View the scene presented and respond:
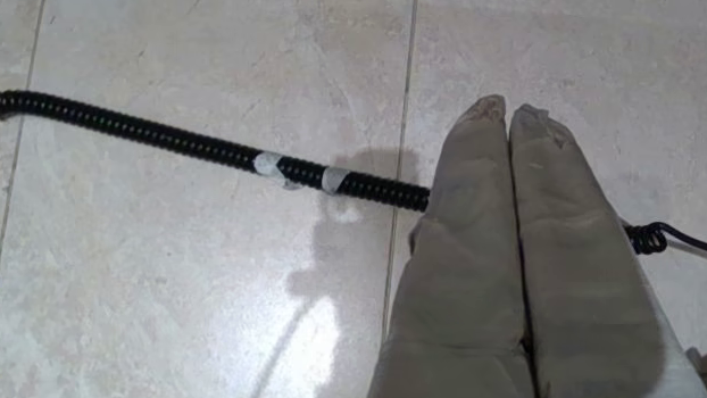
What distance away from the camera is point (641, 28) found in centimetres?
64.0

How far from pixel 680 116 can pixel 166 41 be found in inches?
18.02

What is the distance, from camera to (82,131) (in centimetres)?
68.1

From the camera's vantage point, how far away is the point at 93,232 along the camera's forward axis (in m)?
0.67

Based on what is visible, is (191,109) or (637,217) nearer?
(637,217)

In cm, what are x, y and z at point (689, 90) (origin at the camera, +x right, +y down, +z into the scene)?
(29.6, -9.6, 63.0)

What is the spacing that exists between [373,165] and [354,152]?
2.0cm

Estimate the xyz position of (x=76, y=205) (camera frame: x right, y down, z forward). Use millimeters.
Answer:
(-234, 5, 677)

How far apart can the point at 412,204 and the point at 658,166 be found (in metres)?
0.22

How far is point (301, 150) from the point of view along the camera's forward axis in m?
0.66

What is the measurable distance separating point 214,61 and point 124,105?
0.09 metres

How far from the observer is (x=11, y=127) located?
689 millimetres

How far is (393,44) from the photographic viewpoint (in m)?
0.67

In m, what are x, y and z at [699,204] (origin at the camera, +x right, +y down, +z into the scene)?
(0.298, 0.004, 0.618)

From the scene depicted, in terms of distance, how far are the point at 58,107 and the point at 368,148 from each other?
267 millimetres

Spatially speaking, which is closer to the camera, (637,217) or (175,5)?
(637,217)

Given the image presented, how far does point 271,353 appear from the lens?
0.65m

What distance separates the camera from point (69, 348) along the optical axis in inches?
26.36

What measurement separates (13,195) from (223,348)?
22.7 centimetres

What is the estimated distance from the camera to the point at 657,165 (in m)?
0.63
